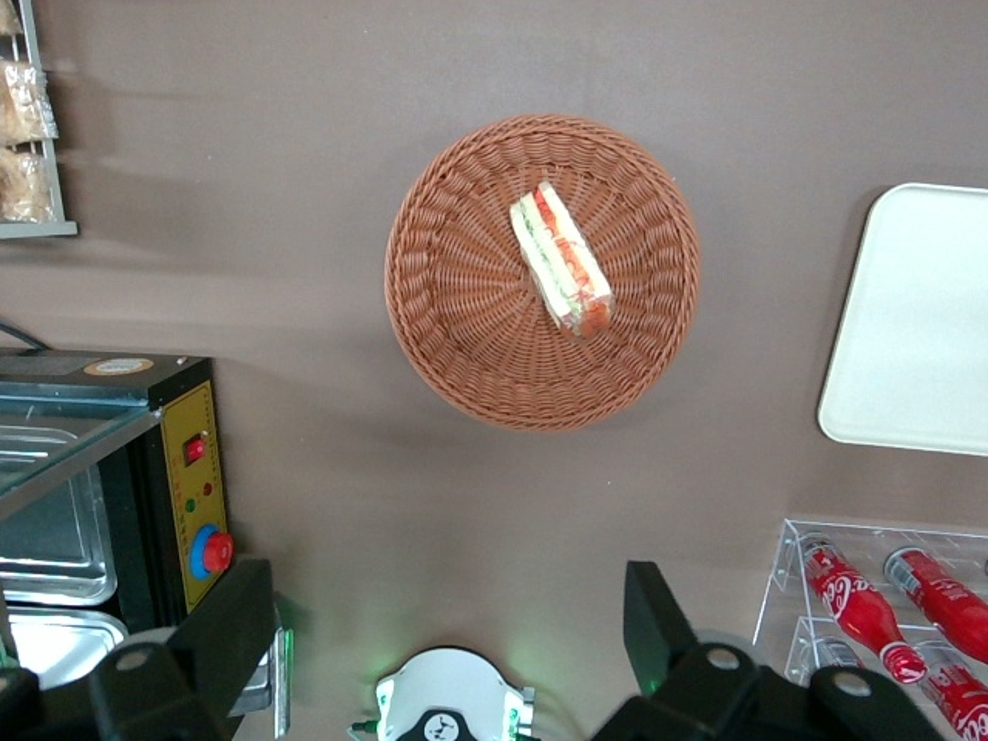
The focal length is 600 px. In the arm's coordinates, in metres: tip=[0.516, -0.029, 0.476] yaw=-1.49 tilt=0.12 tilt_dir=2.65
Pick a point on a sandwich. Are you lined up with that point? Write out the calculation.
Sandwich: pixel (561, 260)
Going straight down, the gripper lands at: (511, 311)
Offset right in the picture ≈ 0.045 m
Offset up in the picture ≈ 0.058 m
Picture right, in the arm's axes = (cos(yaw), sin(yaw)) = (cos(-1.49), sin(-1.49)) = (0.081, -0.997)
Picture up, in the arm's axes = (-sin(yaw), cos(yaw)) = (0.997, 0.081)
Move = offset right * picture right + offset up * picture up = 0.045 * (0.081, -0.997) + 0.058 * (0.997, 0.081) = (0.061, -0.040) m
Goal = tip + move = (0.516, -0.029) + (0.061, -0.040) = (0.577, -0.069) m
Length of the move = sqrt(0.061^2 + (-0.040)^2) = 0.073 m
Lined up (within 0.02 m)? 0.073 >= 0.02, so no
